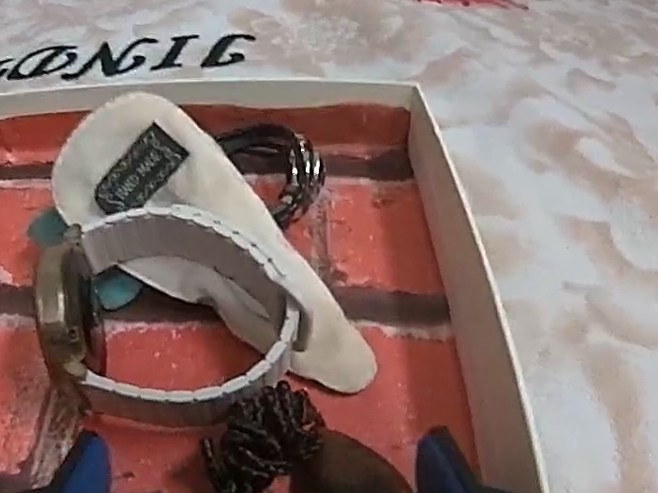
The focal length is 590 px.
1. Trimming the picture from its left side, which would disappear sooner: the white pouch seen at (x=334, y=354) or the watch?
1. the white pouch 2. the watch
2
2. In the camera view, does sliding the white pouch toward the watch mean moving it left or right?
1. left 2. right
1
